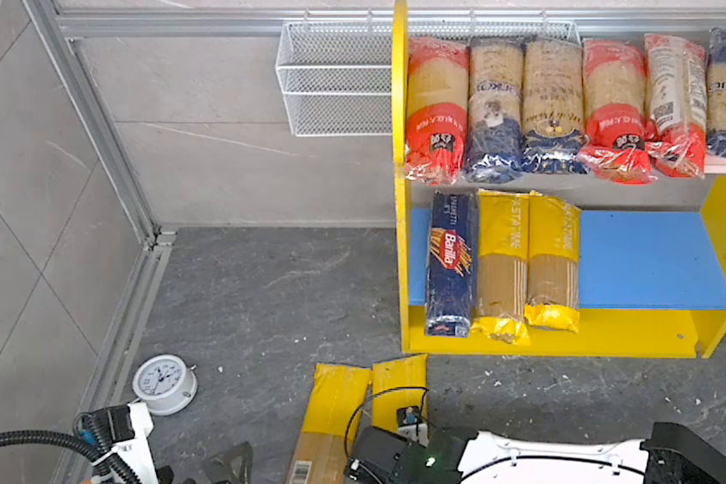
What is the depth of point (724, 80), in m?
0.789
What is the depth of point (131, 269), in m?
1.241
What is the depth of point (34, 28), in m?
0.908
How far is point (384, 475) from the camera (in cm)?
66.6
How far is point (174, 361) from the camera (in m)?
0.987
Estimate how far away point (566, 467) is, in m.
0.538
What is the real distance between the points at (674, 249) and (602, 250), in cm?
11.8
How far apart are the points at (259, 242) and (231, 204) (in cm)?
10.0
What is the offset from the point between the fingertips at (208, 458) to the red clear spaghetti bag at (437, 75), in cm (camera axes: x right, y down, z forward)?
23.8, -44.0, 15.3
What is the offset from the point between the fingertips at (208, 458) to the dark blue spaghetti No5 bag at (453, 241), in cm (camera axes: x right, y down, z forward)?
26.7, -24.2, 31.9
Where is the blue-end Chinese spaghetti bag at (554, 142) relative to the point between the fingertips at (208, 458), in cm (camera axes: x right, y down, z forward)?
36.7, -33.6, 6.4
